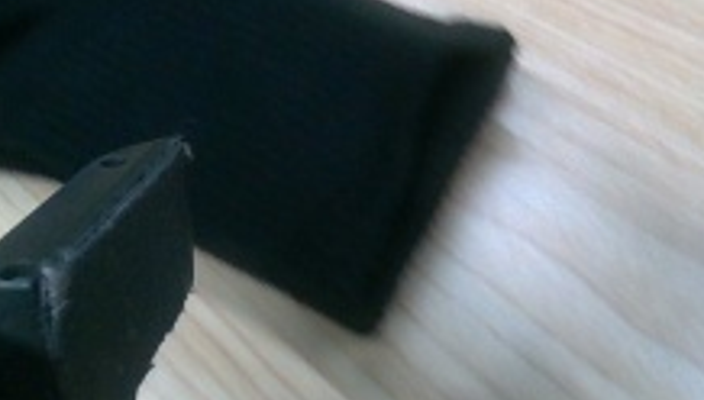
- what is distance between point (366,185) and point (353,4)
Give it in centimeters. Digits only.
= 5.2
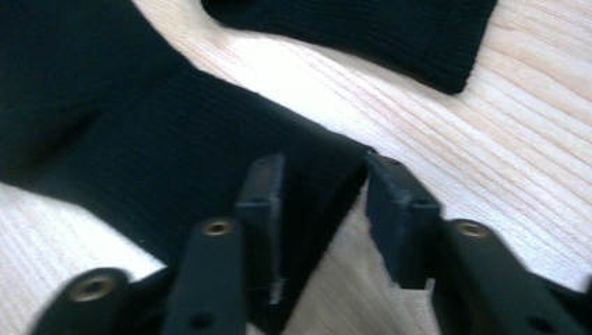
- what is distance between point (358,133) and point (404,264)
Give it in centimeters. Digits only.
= 6.3
